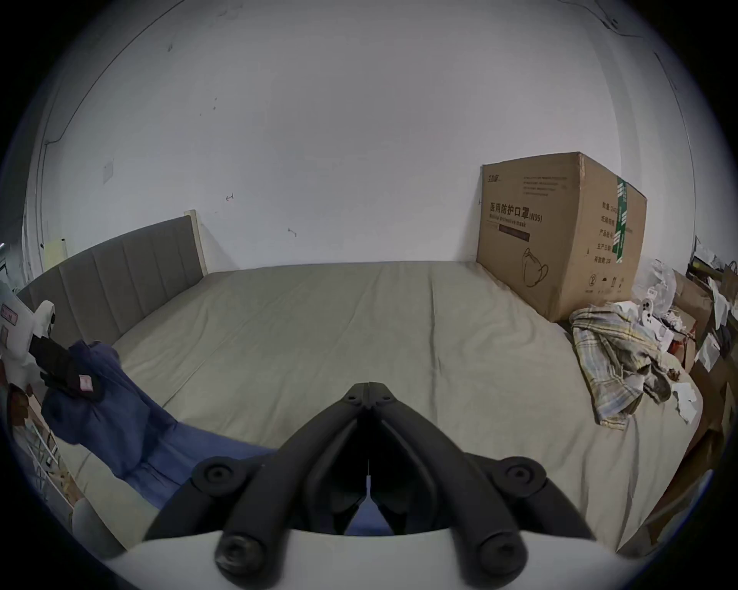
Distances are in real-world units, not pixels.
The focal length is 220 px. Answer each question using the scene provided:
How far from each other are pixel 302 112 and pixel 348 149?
299 millimetres

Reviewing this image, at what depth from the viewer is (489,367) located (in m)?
0.38

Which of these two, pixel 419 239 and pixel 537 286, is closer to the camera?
pixel 537 286

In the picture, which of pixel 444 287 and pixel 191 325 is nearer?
pixel 191 325

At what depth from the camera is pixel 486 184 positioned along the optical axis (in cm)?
84.9

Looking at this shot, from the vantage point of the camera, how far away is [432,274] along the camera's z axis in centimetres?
84.8

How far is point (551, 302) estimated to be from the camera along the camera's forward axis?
50.7 cm

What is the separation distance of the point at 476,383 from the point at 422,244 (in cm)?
79.1

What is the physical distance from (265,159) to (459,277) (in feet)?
3.37

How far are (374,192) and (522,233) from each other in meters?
0.65

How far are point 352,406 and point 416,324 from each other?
1.509ft

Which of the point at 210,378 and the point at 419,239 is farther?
the point at 419,239

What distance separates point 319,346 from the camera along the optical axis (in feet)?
1.52

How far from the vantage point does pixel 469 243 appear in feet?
3.34

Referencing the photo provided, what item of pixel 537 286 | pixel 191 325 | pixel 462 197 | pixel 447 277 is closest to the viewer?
pixel 191 325

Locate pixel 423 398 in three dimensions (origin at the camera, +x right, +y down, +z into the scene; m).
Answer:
(0.089, 0.170, 0.327)

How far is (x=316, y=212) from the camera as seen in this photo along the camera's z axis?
3.128 ft

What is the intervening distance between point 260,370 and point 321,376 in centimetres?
13.2

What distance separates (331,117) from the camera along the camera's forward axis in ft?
2.49

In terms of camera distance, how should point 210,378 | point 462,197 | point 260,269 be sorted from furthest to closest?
point 260,269
point 462,197
point 210,378

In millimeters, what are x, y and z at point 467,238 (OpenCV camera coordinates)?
(495, -287, 1007)

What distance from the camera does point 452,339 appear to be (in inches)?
18.35

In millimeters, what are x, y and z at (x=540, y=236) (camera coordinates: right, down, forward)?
(549, -190, 542)
